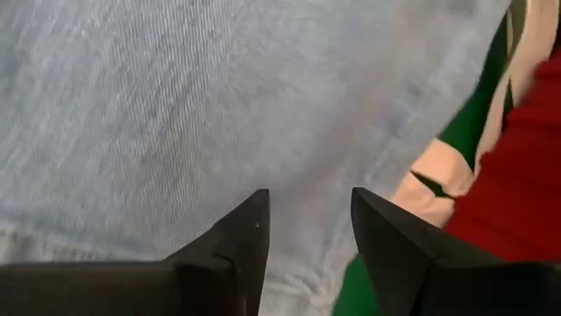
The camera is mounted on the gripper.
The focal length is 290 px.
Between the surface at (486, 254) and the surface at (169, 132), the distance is 103 mm.
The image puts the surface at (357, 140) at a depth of 141 mm.
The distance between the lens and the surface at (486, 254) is 60 mm.
